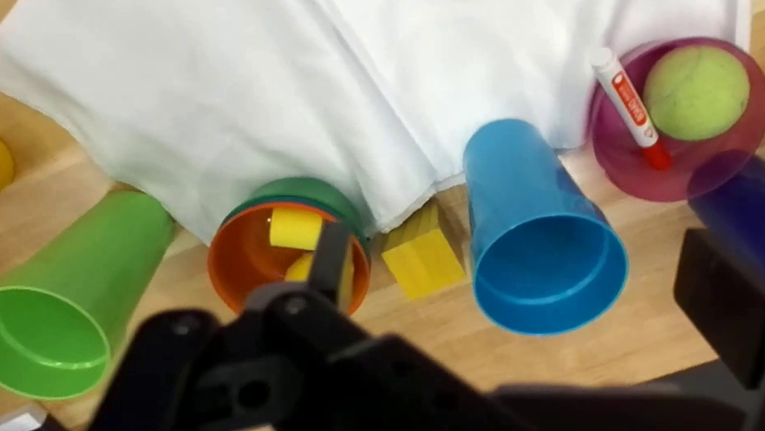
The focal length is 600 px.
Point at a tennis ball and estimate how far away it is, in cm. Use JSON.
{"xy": [696, 92], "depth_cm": 38.2}
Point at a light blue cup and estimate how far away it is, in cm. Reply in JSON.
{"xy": [519, 176], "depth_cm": 37.1}
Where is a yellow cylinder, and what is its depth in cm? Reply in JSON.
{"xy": [294, 228], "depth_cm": 44.5}
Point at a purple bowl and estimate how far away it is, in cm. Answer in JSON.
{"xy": [633, 171], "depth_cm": 44.8}
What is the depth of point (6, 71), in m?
0.438
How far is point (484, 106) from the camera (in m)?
0.453
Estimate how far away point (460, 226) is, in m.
0.500
